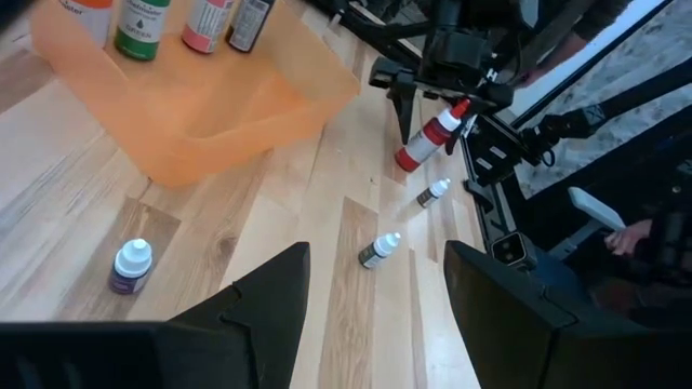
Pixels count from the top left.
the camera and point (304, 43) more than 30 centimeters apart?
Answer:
yes
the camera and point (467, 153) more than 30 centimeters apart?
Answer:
yes
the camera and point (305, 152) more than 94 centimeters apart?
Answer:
no
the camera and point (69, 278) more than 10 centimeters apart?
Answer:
yes
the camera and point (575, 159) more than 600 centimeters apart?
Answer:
no
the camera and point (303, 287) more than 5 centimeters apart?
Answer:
yes
